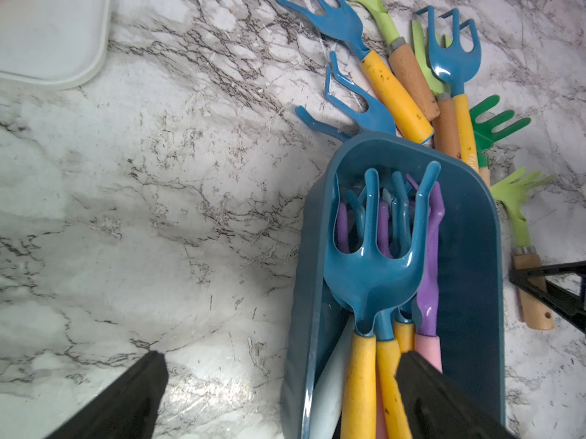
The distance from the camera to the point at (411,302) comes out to 20.1 centimeters.
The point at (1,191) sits 14.2 centimeters from the camera.
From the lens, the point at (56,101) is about 16.0 centimeters away.
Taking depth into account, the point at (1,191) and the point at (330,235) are 21.5 centimeters apart.
